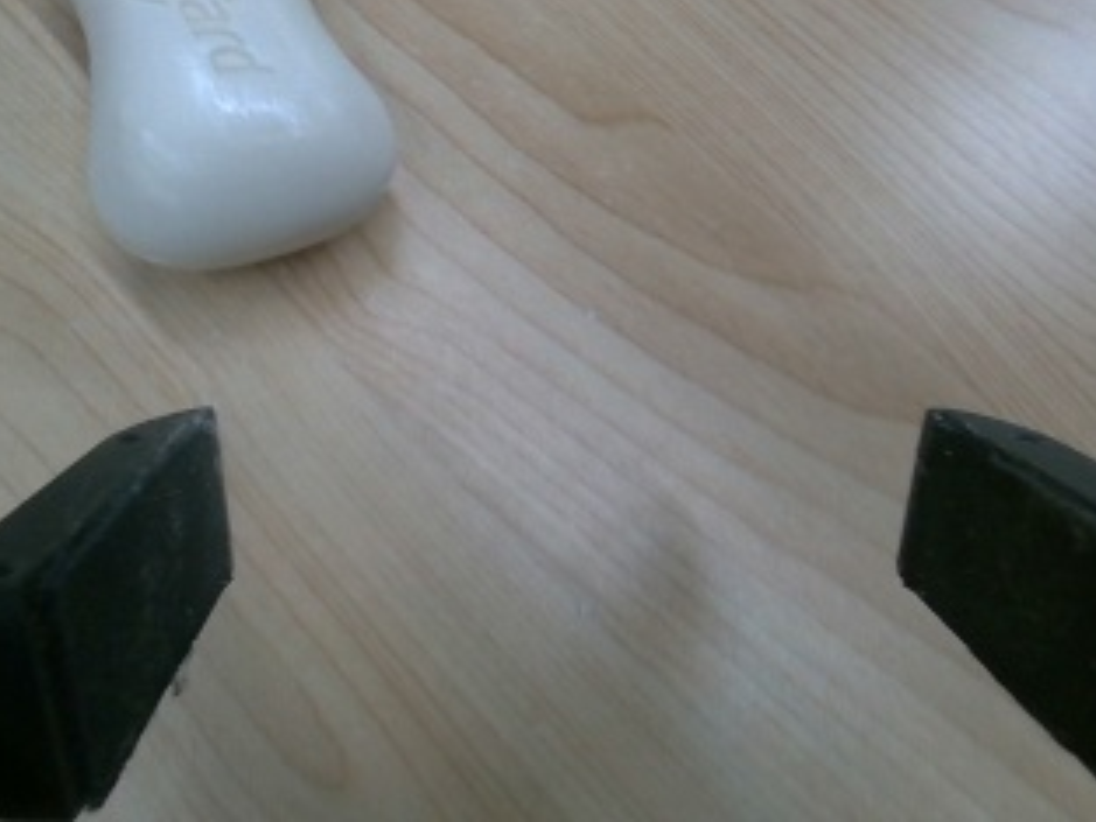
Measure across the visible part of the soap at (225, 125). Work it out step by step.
Real span ≈ 4.9 cm
Opposite edges: (89, 125), (390, 125)
Span in the image = 390 − 89 = 301 px
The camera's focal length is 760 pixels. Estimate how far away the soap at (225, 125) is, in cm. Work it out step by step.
Depth = focal length × real span ÷ span in the image = 760 × 4.9 ÷ 301 = 12.4 cm
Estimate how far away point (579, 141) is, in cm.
15.8
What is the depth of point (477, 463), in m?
0.14
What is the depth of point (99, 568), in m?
0.07
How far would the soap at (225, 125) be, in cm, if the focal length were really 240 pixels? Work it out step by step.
Depth = focal length × real span ÷ span in the image = 240 × 4.9 ÷ 301 = 3.9 cm
